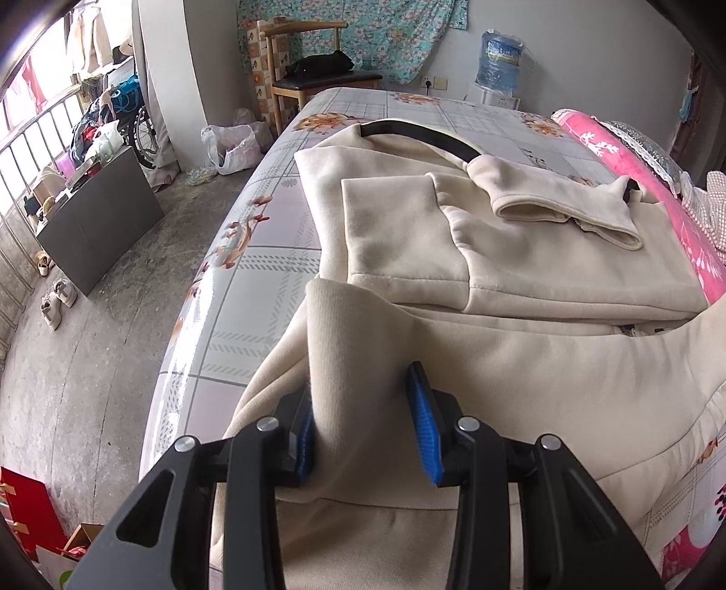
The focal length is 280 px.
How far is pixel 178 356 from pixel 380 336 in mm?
126

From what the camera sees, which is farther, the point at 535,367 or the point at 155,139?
the point at 155,139

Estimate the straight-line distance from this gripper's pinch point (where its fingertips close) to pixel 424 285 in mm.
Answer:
54

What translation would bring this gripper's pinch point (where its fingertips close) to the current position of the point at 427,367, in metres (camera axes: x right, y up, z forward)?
(0.029, 0.007, -0.010)

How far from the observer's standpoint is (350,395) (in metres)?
0.089

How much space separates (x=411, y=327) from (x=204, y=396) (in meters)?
0.112

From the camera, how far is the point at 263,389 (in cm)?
10.4

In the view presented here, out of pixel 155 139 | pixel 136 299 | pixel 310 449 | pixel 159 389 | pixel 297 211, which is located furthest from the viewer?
pixel 155 139

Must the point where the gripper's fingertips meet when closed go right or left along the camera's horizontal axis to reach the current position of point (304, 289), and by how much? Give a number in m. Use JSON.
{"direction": "left", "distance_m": 0.035}

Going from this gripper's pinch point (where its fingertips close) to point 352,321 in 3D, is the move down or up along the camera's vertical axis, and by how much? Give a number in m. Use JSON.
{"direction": "up", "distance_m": 0.029}

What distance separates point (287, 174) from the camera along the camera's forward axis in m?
0.241

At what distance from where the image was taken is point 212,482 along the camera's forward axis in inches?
2.45

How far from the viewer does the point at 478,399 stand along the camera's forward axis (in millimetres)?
113

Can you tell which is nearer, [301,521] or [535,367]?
[301,521]

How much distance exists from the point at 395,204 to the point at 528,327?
113mm

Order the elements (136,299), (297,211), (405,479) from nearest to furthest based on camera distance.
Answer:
(405,479)
(297,211)
(136,299)

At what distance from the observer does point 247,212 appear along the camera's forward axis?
0.687 ft

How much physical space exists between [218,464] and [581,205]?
307 mm

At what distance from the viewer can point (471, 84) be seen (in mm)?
1224

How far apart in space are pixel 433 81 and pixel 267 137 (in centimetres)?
107.1

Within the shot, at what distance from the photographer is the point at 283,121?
1.186 m

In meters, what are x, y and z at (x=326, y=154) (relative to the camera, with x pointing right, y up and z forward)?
(-0.032, 0.130, 0.215)

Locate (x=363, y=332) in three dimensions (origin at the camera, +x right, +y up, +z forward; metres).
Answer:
(0.000, -0.010, 0.098)

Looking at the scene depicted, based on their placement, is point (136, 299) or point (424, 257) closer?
point (424, 257)

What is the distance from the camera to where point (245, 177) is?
112.5cm

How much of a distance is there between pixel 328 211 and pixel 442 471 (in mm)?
162

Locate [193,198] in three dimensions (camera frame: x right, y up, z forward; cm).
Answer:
(-79.3, 49.9, 106.0)
